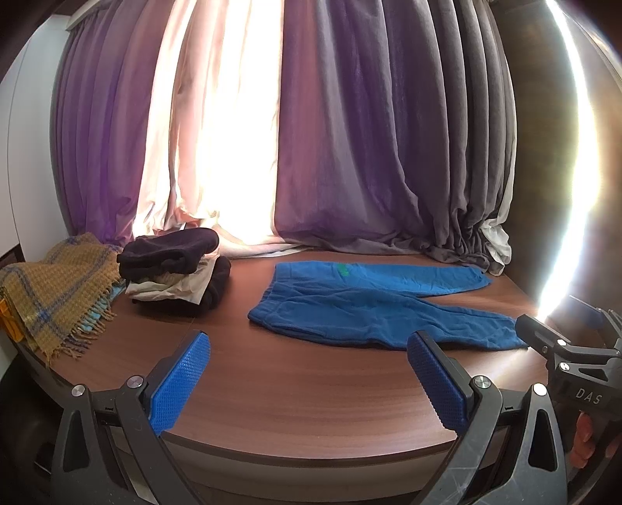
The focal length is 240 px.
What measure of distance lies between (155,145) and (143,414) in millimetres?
769

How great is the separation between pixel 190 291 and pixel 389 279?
1.610 feet

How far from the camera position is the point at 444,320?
45.5 centimetres

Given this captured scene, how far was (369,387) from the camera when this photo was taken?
0.33 metres

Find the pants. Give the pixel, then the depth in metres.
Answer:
[373,307], 0.495 metres

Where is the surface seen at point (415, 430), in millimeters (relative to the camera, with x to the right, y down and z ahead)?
(152, 240, 249)

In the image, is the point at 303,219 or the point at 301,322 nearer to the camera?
the point at 301,322

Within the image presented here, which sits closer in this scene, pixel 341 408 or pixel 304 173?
pixel 341 408

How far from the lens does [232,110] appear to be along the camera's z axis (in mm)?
548

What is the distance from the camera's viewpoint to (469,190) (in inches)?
22.52

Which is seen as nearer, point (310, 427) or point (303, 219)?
point (310, 427)

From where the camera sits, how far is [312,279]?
601mm

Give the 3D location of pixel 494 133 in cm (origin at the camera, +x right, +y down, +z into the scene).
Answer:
(53.2, -36.9, 44.7)

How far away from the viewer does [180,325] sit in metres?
0.44

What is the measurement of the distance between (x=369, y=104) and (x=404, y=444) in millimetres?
769

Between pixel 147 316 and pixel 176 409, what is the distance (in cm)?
50.9

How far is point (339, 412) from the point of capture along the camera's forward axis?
29.2 cm

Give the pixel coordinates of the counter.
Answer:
[311, 389]

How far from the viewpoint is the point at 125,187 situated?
2.071ft
